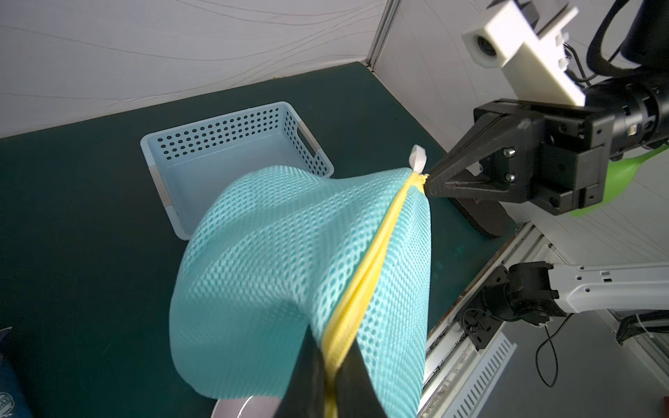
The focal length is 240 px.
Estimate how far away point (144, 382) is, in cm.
32.7
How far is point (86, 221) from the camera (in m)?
0.402
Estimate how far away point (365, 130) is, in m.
0.682
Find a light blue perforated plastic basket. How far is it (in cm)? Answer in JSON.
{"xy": [198, 155], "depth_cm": 50.0}
